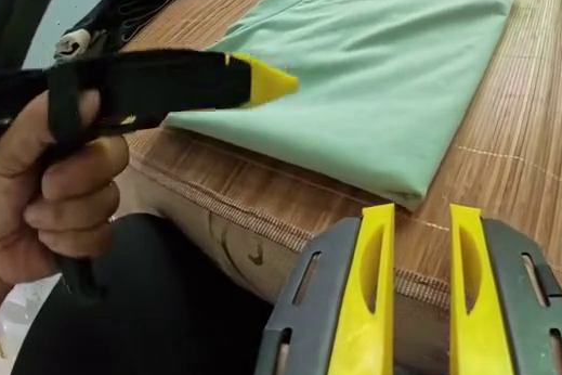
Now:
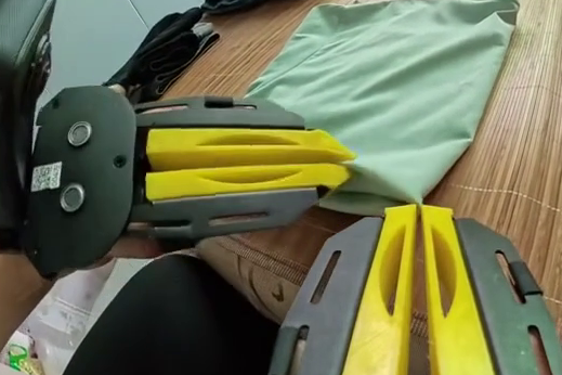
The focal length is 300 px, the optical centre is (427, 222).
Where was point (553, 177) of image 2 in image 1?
[556, 147]
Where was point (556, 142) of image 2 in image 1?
[557, 114]
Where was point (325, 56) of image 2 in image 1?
[314, 4]
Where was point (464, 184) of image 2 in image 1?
[466, 146]
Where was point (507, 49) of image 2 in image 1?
[507, 19]
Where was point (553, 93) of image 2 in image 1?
[554, 67]
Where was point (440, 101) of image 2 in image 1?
[441, 60]
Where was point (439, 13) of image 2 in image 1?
out of view
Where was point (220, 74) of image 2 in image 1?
[194, 19]
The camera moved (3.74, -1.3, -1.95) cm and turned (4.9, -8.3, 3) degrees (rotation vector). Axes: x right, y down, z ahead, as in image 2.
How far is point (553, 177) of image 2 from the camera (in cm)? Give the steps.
In image 1: (556, 147)
Lens distortion: too large to triangulate
Depth by eye ≈ 27.8 cm
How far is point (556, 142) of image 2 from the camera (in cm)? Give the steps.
In image 1: (557, 114)
Lens distortion: too large to triangulate
Depth by eye ≈ 29.9 cm
